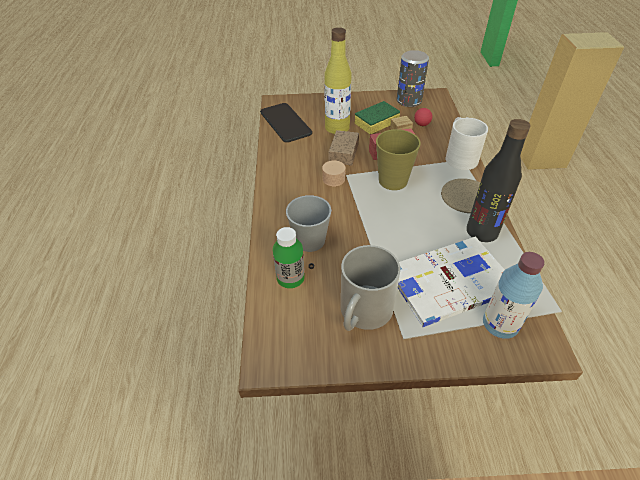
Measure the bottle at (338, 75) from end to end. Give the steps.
True span ~ 22.3 cm
Endpoints: (338, 27), (338, 129)
Span in pixels = 129 - 27 = 102 px
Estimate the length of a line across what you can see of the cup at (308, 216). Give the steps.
True span ~ 10.1 cm
Endpoints: (308, 195), (308, 251)
Span in pixels = 251 - 195 = 56 px
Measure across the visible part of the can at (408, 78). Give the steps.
True span ~ 6.6 cm
Endpoints: (399, 77), (425, 80)
Span in pixels = sqrt((425 - 399)**2 + (80 - 77)**2) = 26 px
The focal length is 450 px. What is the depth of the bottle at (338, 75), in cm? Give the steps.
Depth = focal length * true span / span in pixels = 450 * 22.3 / 102 = 98.4 cm
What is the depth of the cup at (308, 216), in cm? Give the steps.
Depth = focal length * true span / span in pixels = 450 * 10.1 / 56 = 81.2 cm
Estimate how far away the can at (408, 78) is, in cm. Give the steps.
Depth = focal length * true span / span in pixels = 450 * 6.6 / 26 = 114.2 cm
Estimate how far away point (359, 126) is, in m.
1.097
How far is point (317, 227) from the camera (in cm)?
76.9
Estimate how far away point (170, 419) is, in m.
1.356
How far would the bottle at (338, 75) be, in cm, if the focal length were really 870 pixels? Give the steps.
Depth = focal length * true span / span in pixels = 870 * 22.3 / 102 = 190.2 cm
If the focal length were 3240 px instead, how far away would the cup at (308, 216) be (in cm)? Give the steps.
Depth = focal length * true span / span in pixels = 3240 * 10.1 / 56 = 584.4 cm
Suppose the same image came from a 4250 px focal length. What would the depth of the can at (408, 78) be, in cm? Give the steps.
Depth = focal length * true span / span in pixels = 4250 * 6.6 / 26 = 1078.8 cm
